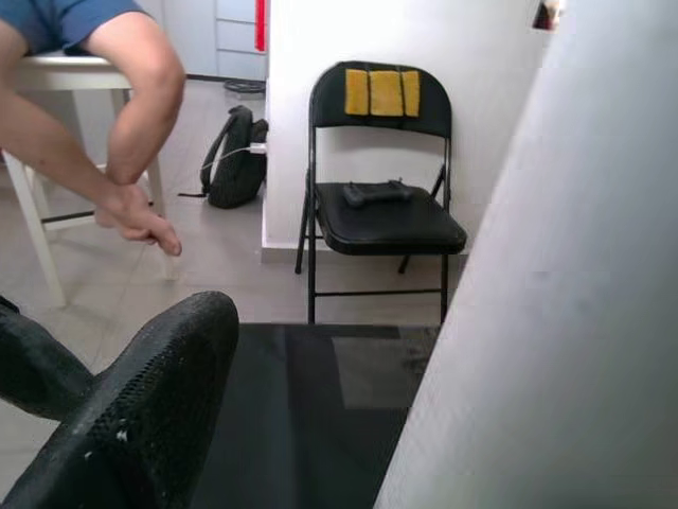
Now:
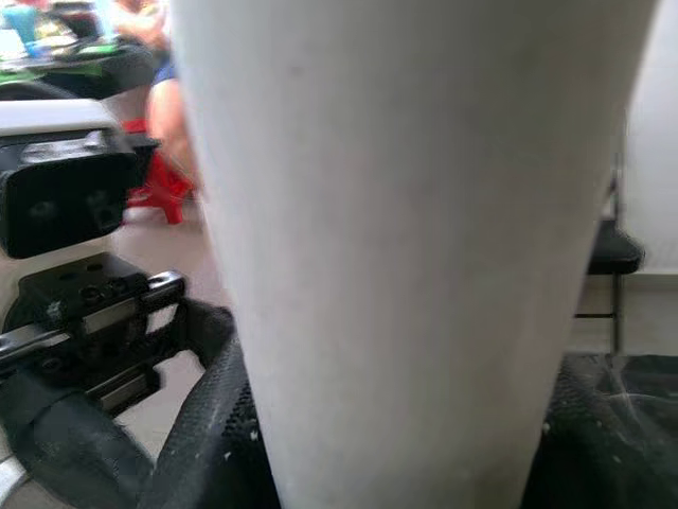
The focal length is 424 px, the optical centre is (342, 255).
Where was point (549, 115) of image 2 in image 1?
out of view
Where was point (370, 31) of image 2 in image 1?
out of view
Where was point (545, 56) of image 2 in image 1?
out of view
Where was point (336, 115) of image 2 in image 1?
out of view
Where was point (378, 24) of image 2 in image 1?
out of view
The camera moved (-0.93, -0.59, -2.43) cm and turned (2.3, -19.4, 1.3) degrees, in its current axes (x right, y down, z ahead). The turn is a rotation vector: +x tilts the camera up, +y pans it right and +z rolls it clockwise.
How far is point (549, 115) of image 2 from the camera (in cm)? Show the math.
Match in image 1: out of view, so can't triangulate
Depth ~ 4.3 cm
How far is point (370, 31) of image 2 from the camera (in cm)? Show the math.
Match in image 1: out of view, so can't triangulate
Depth ~ 4.0 cm
